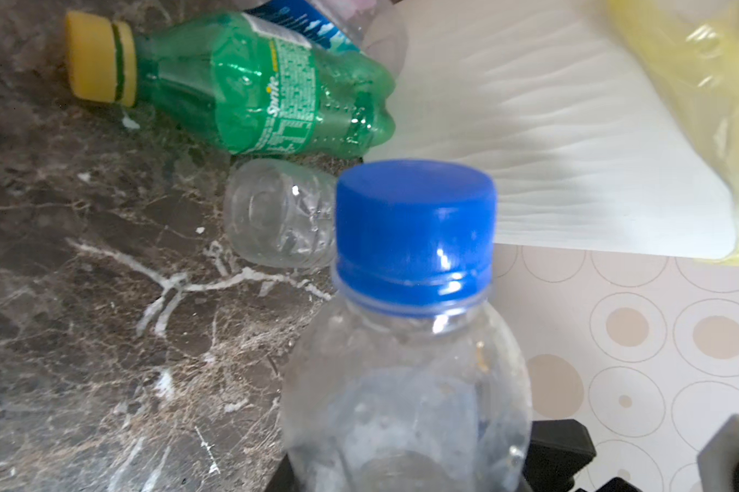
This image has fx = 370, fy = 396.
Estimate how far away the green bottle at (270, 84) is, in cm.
18.3
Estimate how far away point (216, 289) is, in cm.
21.1
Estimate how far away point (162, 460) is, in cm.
18.7
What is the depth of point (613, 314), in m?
0.597
